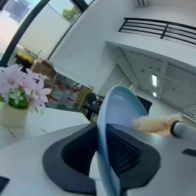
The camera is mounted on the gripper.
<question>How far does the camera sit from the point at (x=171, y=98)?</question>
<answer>4.39 m</answer>
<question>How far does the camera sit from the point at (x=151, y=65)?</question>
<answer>2.95 m</answer>
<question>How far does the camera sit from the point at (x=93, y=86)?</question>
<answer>3.55 m</answer>
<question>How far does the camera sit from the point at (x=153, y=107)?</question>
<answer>5.10 m</answer>
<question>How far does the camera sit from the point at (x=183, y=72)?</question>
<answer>2.11 m</answer>
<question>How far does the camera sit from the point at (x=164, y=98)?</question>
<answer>5.01 m</answer>
